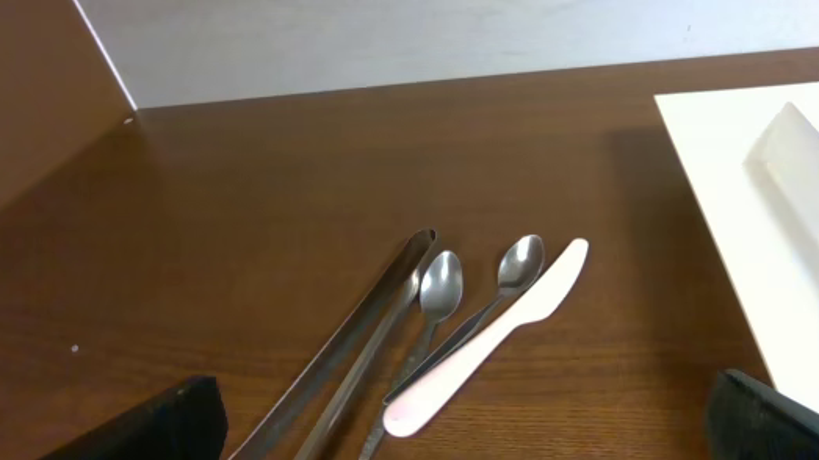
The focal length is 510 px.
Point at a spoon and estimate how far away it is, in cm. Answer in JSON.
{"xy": [520, 266], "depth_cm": 31.7}
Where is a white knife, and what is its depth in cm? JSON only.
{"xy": [415, 406], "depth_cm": 26.1}
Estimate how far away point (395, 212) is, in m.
0.405
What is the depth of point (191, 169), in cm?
51.5
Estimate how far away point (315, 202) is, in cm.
43.2
